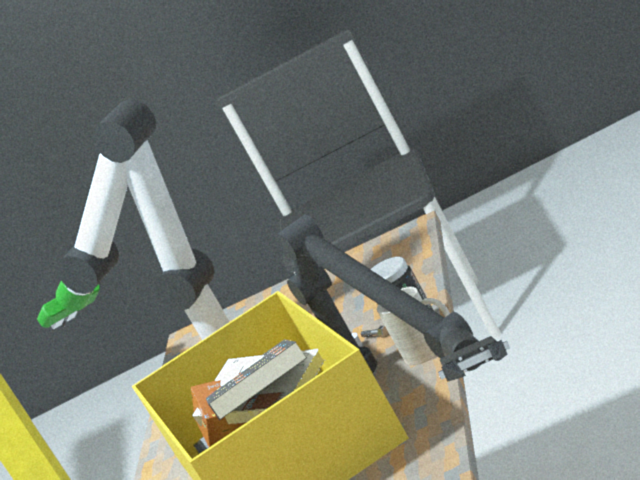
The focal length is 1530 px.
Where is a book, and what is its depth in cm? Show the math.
Pixel: (255, 378)
Edges: (211, 408), (297, 347)
Apparent span = sqrt((297 - 211)**2 + (408 - 347)**2) = 105 px
Real span ~ 16.0 cm
Distance = focal length * real span / apparent span = 1530 * 16.0 / 105 = 233.1 cm
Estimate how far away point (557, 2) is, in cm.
489.0
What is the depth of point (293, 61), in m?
4.221
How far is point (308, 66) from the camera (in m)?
4.228
